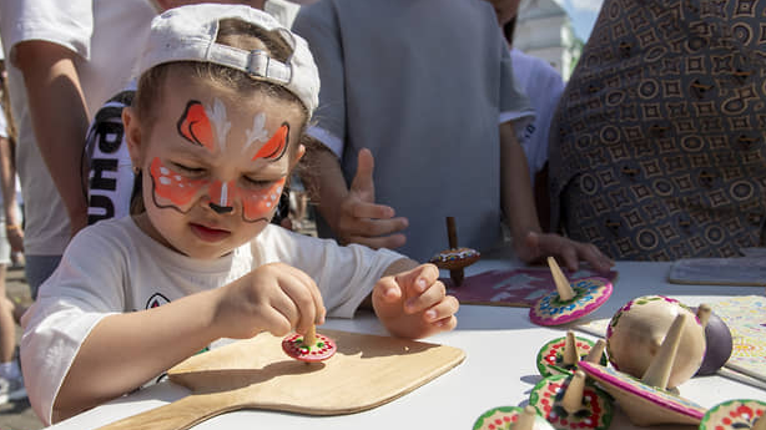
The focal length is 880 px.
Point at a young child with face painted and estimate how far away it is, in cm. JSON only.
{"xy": [208, 224], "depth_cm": 77.8}
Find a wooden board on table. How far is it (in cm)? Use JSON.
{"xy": [277, 387], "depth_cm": 63.8}
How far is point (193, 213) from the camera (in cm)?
77.5
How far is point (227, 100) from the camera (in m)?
0.758
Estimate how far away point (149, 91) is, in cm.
80.4
